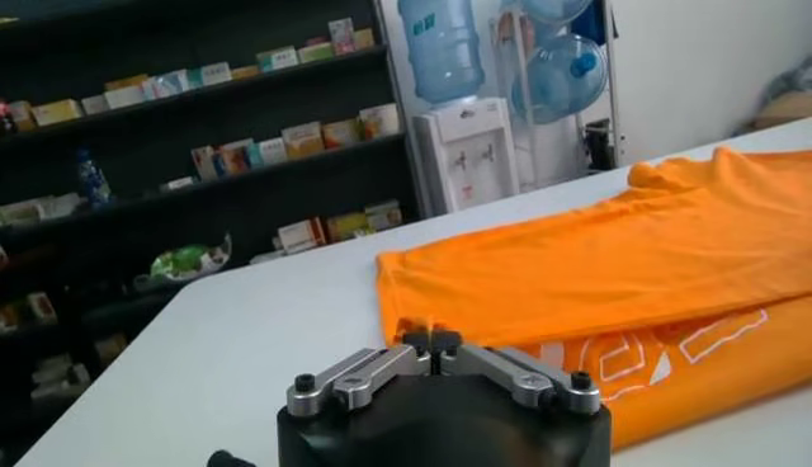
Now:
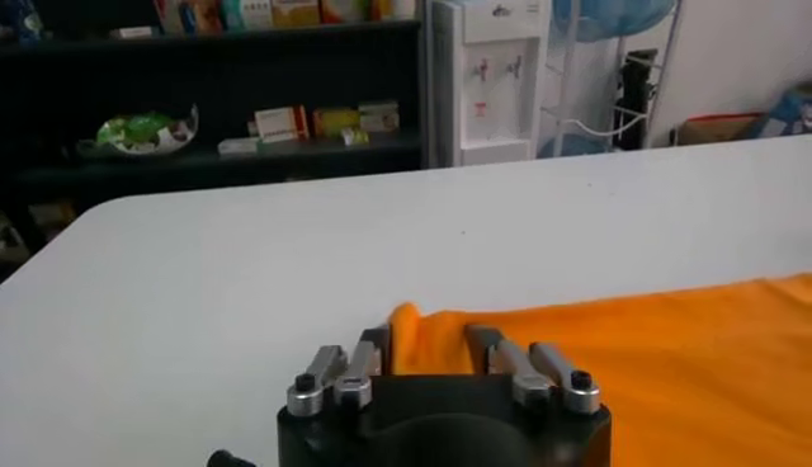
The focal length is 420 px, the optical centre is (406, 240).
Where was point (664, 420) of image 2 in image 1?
[539, 303]
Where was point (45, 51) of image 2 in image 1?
[110, 209]
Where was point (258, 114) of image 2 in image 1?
[280, 230]
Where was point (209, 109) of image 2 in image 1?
[240, 234]
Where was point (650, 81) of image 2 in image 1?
[610, 144]
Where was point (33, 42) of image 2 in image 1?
[102, 205]
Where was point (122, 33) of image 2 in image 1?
[170, 186]
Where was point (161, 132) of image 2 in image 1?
[203, 257]
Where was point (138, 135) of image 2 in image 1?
[184, 263]
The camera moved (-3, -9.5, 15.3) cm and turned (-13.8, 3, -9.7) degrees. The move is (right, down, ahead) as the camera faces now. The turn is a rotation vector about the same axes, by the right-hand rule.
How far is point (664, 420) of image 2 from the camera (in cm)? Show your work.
Match in image 1: (539, 303)
Lens distortion: small
Without the rotation = (539, 303) rotated by (13.8, -3, 9.7) degrees = (510, 221)
Parallax in y = 221 − 420 = -199 px
Pixels from centre = 221 − 240 = -19 px
Depth = (focal length × move down − pixels from centre × move ahead) / parallax = (420 × (-9.5) − (-19) × 15.3) / (-199) = (-3990 − (-290.7)) / (-199) = -3699.3 / (-199) = 18.6 cm
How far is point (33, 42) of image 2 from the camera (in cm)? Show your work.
Match in image 1: (102, 205)
Lens distortion: small
Without the rotation = (102, 205) rotated by (13.8, -3, 9.7) degrees = (65, 35)
Parallax in x = 65 − 33 = 32 px
Pixels from centre = 65 − 406 = -341 px
Depth = (focal length × move right − pixels from centre × move ahead) / parallax = (420 × (-3) − (-341) × 15.3) / 32 = (-1260 − (-5217.3)) / 32 = 3957.3 / 32 = 123.7 cm
